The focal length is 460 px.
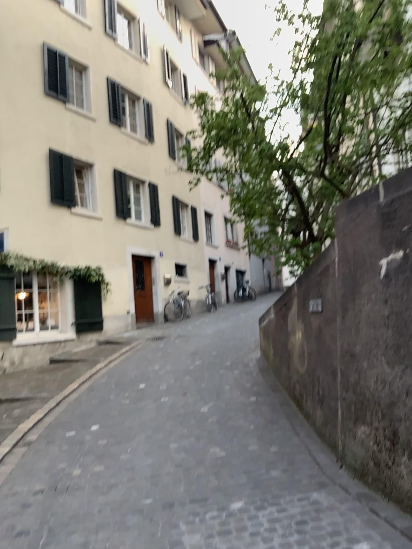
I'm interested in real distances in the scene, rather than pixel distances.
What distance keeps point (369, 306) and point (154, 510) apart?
6.89 ft

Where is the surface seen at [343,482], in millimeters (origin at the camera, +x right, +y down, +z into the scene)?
(1002, 1539, 3381)

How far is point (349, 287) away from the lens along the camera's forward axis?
3.63m

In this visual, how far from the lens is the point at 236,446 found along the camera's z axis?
430cm

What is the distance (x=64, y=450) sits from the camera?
4.65 meters

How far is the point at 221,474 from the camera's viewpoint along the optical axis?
3729 mm

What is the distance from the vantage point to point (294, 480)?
3492 millimetres

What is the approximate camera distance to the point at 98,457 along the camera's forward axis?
4359mm

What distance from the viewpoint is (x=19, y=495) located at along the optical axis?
12.2ft

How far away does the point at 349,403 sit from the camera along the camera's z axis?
354 cm

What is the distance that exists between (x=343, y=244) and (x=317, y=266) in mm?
787

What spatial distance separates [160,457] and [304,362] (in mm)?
1719

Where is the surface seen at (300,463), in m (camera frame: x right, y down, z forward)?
(0.77, 1.57, 3.79)

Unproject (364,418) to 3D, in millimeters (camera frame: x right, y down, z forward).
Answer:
(1137, 1046, 3316)

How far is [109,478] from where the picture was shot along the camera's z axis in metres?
3.86
